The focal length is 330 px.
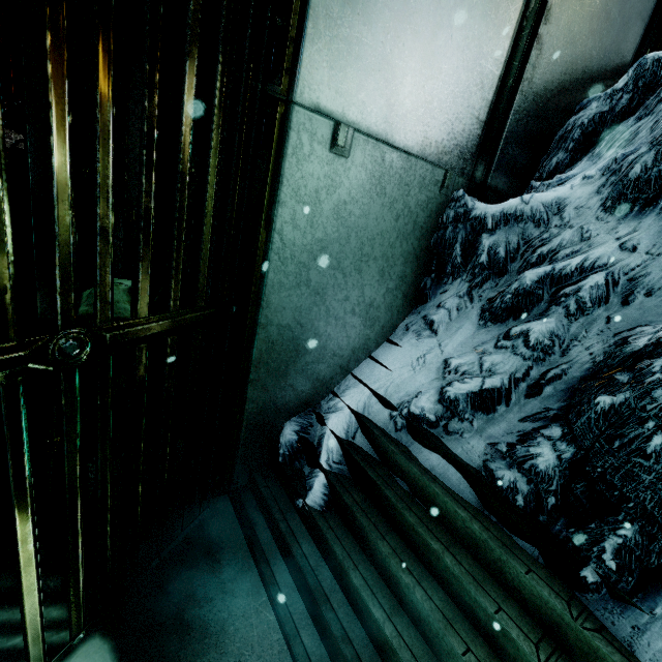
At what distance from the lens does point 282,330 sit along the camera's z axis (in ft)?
7.26

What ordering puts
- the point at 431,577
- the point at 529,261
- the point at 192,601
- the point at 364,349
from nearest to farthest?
the point at 431,577
the point at 192,601
the point at 529,261
the point at 364,349

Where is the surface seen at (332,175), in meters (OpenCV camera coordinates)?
(0.01, -0.94, 1.99)

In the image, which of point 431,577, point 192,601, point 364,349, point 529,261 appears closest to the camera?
point 431,577

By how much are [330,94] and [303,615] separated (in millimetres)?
2837

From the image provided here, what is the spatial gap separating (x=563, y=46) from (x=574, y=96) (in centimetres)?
48

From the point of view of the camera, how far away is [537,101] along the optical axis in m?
2.69

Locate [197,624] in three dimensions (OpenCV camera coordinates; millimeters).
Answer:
(-687, 1505, 1698)

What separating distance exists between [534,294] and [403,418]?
112 cm

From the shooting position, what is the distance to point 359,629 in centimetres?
166

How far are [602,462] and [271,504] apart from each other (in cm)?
187

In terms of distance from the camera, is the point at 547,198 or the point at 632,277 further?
the point at 547,198

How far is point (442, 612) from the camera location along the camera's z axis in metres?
1.53

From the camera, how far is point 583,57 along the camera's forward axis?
2789 mm

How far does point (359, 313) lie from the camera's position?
253cm

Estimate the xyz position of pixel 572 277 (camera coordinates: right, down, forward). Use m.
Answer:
(1.40, -0.31, 1.92)

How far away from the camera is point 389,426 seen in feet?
7.50

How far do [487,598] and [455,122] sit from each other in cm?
280

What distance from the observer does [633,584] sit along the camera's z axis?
128 cm

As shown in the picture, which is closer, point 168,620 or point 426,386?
point 168,620

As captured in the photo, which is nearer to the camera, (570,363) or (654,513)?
(654,513)

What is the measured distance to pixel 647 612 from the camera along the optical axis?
4.08ft

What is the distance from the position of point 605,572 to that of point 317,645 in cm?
138
